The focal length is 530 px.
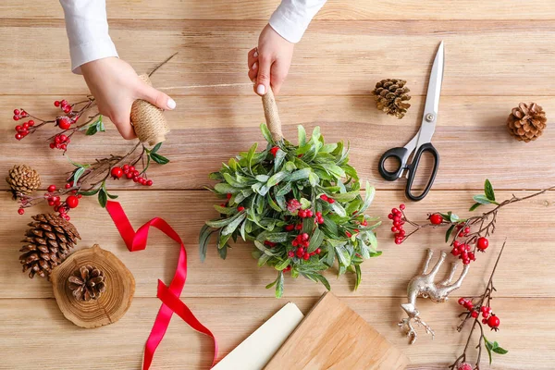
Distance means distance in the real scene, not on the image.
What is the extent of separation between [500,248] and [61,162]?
0.96 meters

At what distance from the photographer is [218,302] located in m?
1.12

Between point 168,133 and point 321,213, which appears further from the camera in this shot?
point 168,133

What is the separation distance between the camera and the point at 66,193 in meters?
1.12

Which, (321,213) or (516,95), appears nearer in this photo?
(321,213)

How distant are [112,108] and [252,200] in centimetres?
30

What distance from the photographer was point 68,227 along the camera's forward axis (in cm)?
108

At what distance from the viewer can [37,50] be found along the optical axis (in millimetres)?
1150

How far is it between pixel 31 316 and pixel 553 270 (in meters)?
1.11

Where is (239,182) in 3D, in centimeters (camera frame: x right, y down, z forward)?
(-7, 0, 97)

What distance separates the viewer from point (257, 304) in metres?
1.12

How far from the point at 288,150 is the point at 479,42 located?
53 cm

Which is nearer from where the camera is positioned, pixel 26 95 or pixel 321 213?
pixel 321 213

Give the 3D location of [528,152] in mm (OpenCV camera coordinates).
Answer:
(551, -72, 1165)

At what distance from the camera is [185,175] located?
1.14 meters

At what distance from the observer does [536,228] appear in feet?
3.78

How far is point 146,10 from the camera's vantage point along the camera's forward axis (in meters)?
1.16

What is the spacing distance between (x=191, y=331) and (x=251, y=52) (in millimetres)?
585

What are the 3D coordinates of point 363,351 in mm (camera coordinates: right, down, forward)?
(176, 341, 1083)

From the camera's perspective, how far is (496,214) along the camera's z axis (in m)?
1.14

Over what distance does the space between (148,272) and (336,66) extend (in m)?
0.60
